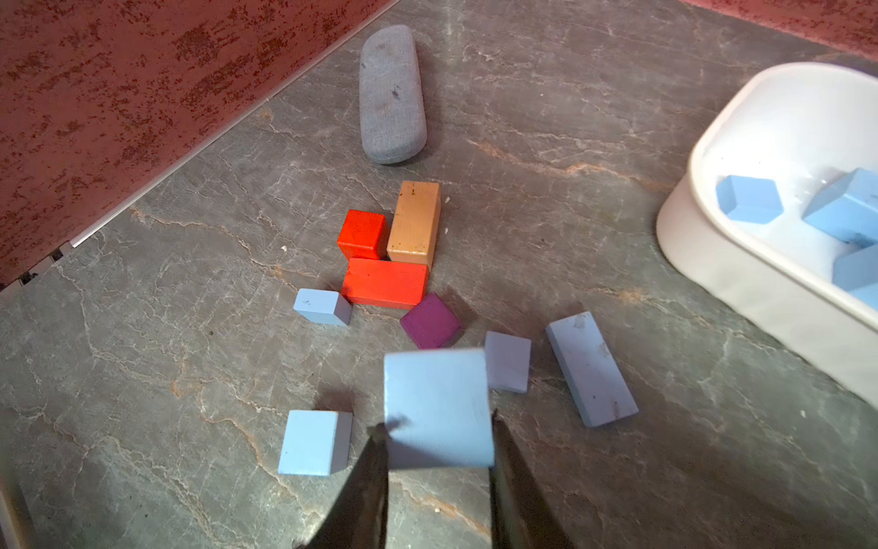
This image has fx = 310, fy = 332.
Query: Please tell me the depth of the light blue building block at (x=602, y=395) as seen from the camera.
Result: 0.184 metres, roughly.
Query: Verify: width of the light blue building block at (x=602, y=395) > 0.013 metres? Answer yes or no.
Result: yes
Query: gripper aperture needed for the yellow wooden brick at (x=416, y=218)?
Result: Approximately 0.033 metres.
